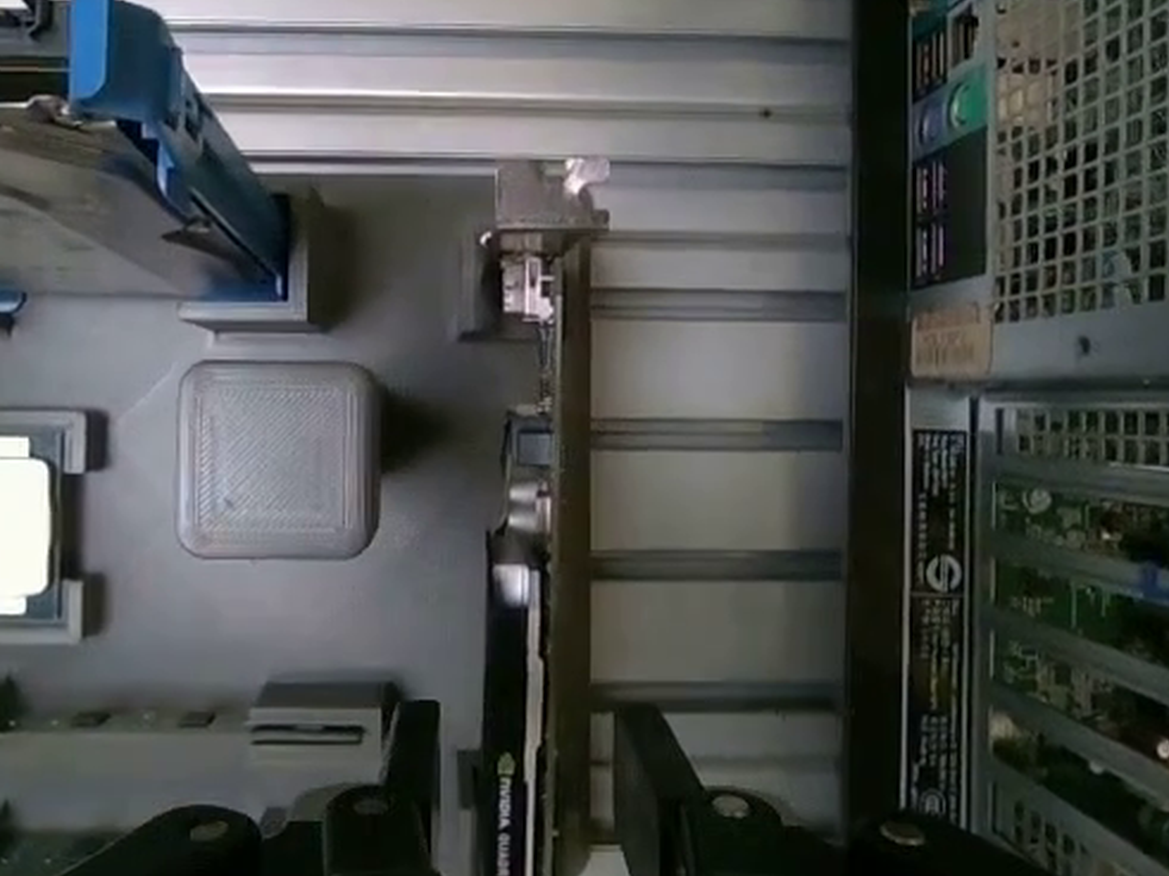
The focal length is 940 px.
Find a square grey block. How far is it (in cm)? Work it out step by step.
Location: (279, 436)
Endpoints: (179, 460), (377, 460)
Apparent span = 377 − 179 = 198 px
Physical span ≈ 2.9 cm
Depth = focal length × physical span / apparent span = 940 × 2.9 / 198 = 13.8 cm
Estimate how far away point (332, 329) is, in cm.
27.7
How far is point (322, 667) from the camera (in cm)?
27.2
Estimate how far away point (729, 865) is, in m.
0.09
